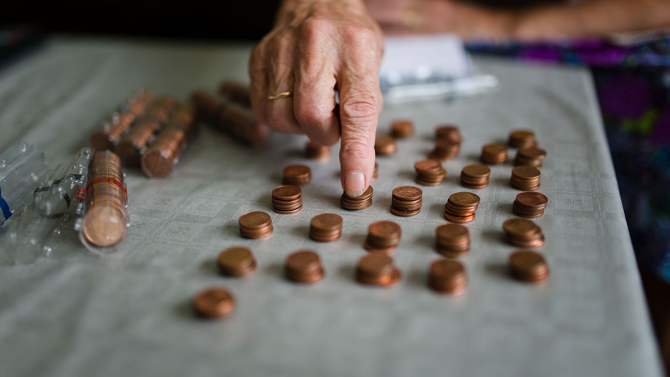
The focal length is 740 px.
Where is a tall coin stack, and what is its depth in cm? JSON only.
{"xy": [105, 201], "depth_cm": 39.2}
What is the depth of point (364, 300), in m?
0.347
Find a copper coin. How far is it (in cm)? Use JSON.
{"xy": [214, 303], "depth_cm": 33.9}
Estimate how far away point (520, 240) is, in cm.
38.1
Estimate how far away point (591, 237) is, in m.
0.386
